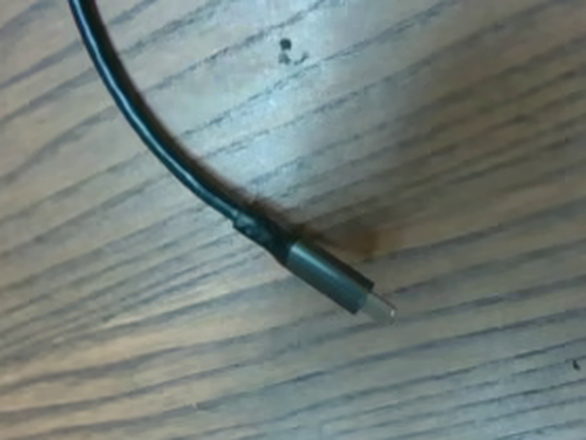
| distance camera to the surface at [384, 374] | 17.8 cm |
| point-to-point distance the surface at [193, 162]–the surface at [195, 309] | 3.9 cm |
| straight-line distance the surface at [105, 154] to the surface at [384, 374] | 9.1 cm |
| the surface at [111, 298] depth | 18.2 cm |
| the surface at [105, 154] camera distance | 17.1 cm |
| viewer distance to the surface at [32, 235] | 18.0 cm |
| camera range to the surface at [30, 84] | 16.9 cm |
